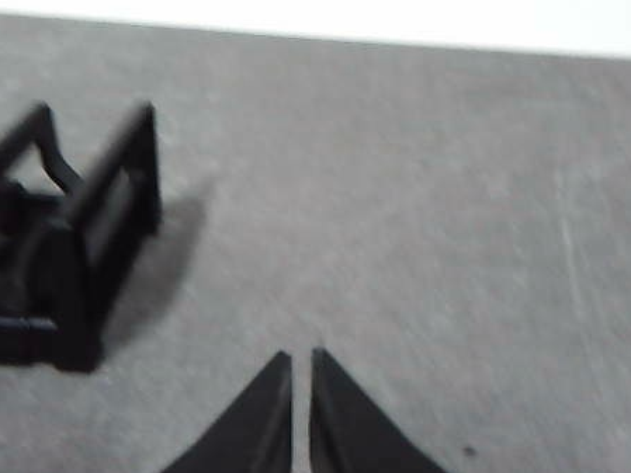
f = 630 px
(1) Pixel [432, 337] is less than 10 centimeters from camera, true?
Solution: no
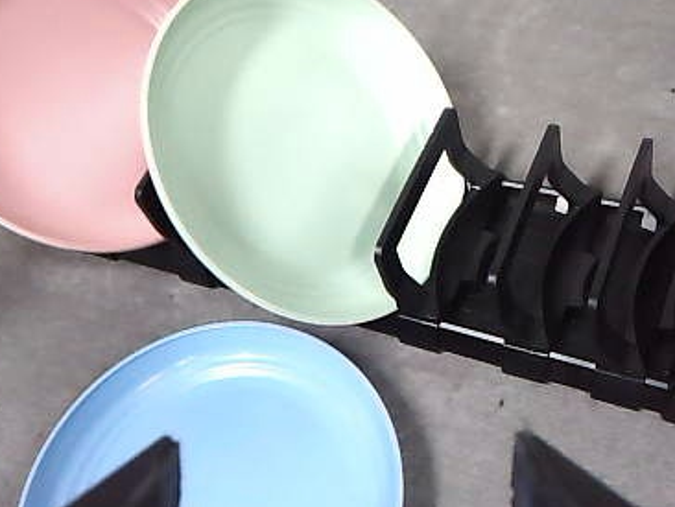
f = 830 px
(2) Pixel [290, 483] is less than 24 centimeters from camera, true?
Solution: no
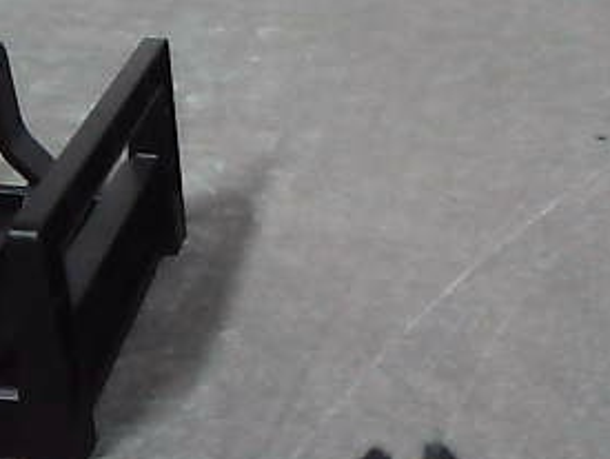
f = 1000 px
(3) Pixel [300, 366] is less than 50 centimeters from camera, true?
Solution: yes
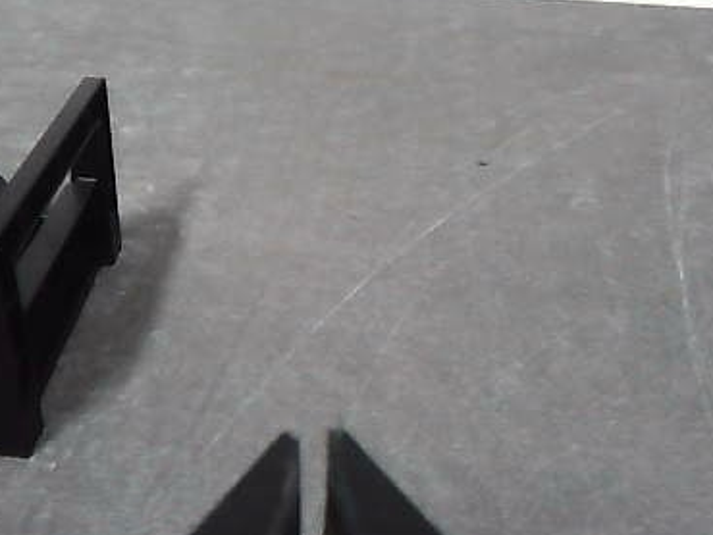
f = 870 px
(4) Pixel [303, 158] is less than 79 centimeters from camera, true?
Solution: yes
